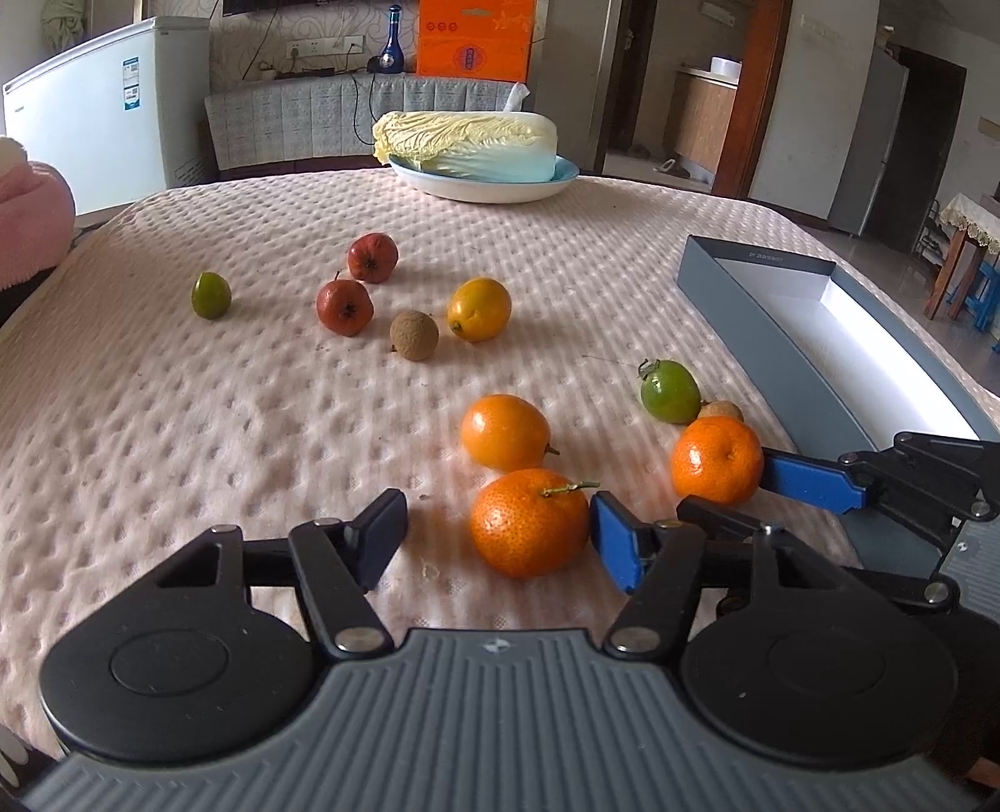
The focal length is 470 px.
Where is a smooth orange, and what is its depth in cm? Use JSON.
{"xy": [505, 432], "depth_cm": 17.3}
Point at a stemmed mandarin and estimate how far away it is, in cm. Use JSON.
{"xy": [530, 521], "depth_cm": 13.9}
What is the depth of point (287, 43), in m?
1.461
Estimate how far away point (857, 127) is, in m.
2.032
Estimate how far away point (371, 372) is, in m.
0.225
